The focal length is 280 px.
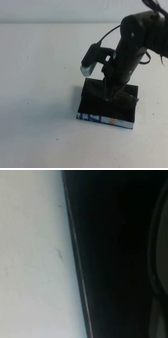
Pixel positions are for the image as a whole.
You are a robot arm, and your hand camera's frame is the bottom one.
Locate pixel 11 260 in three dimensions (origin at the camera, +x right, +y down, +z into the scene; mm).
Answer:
(-52, 4, 206)

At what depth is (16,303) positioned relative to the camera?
0.213 metres

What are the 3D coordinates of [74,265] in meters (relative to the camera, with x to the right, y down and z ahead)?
(-0.007, 0.008, 0.210)

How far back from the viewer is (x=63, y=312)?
217 mm

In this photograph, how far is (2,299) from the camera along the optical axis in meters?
0.211

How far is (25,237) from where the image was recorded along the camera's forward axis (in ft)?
0.667

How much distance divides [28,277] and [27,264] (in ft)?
0.033

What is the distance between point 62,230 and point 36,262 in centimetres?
3.0

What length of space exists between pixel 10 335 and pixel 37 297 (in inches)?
1.46

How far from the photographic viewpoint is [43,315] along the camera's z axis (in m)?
0.216

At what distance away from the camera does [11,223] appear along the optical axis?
200mm

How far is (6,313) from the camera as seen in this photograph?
213 millimetres

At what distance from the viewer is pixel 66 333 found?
0.220 m

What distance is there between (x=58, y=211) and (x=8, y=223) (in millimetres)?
36

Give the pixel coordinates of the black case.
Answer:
(115, 263)
